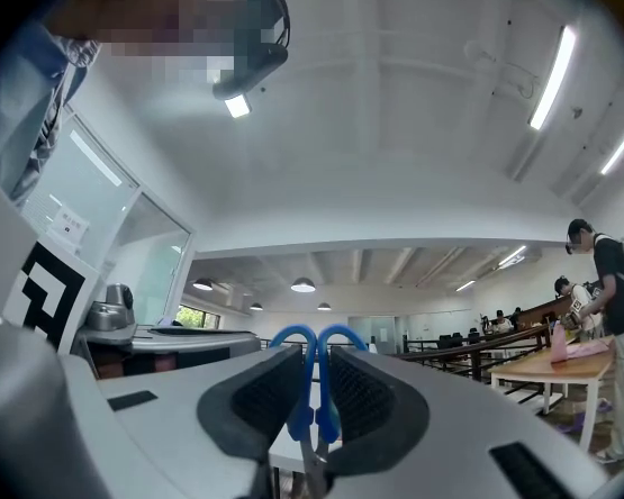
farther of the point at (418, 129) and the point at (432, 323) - the point at (432, 323)
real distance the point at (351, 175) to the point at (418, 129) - 1.3m
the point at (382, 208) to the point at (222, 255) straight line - 2.2m
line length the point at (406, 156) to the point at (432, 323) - 6.9m
